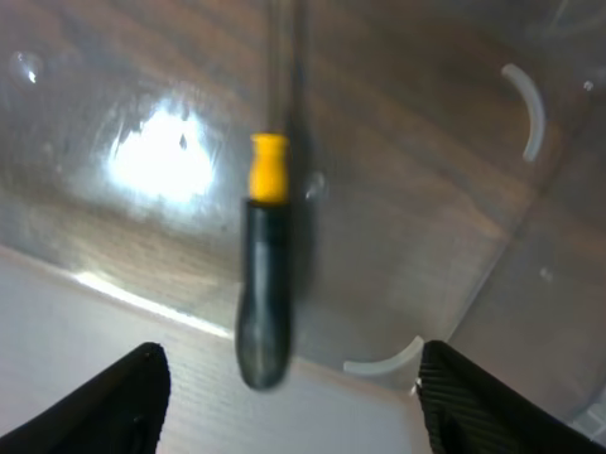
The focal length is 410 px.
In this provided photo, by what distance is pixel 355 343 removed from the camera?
0.633 ft

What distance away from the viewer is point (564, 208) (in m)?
0.18

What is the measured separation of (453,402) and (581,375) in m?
0.17

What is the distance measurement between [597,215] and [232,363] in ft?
0.57

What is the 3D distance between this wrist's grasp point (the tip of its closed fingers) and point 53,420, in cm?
4.8

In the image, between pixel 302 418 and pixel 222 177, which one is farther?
pixel 302 418

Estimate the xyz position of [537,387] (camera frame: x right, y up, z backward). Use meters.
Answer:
(0.114, -0.079, -0.203)

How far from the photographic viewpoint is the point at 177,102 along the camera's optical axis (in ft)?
0.52

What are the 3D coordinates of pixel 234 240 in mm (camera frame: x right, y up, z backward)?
(-30, -6, -177)

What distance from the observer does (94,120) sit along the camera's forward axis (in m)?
0.16

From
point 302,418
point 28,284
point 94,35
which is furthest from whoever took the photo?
point 302,418

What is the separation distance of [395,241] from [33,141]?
0.16 meters

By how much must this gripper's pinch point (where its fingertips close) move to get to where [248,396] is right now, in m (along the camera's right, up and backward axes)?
(-0.023, -0.049, -0.105)

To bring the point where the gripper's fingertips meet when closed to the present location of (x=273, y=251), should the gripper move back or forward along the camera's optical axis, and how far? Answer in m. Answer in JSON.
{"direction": "forward", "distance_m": 0.075}

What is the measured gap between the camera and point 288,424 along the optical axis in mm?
205

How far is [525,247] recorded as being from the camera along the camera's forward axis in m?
0.18

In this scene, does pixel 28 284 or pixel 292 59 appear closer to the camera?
pixel 292 59

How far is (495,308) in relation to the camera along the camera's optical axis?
19.0 cm

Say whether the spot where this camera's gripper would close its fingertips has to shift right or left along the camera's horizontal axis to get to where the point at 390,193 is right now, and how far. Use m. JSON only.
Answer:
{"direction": "right", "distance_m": 0.041}

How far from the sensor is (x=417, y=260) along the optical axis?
0.598 feet

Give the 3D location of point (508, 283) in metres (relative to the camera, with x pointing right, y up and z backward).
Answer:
(0.092, -0.025, -0.187)

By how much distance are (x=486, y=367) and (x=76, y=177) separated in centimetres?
20.5

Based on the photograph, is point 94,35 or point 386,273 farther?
point 386,273

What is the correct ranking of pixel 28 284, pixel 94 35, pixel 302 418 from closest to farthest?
pixel 94 35 → pixel 28 284 → pixel 302 418

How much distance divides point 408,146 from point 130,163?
11.4 cm

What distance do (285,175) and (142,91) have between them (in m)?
0.07

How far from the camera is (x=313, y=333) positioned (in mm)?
191
